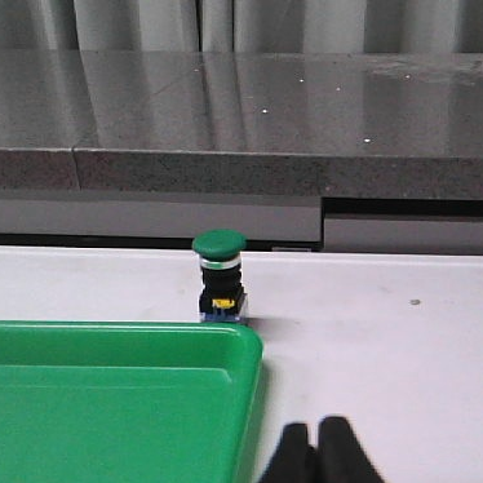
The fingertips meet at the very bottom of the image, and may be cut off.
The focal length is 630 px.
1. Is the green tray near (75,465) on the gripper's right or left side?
left
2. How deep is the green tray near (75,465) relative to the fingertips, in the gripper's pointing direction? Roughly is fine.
21 centimeters
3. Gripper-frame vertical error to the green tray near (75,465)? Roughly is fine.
15 centimeters down
